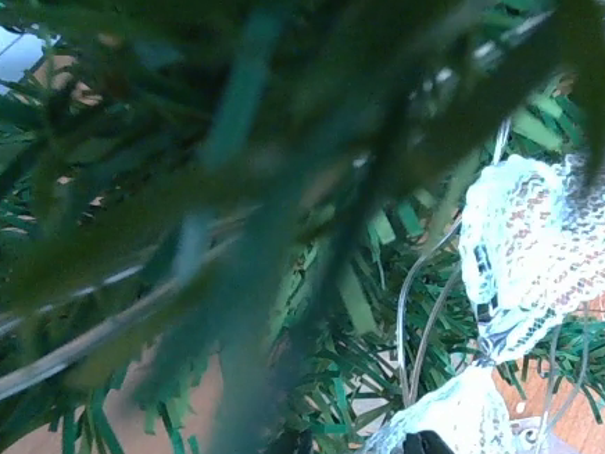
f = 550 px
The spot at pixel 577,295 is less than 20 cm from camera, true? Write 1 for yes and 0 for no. 1
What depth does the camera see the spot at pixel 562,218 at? 9.5 cm
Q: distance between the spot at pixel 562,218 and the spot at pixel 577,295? 1.4 cm
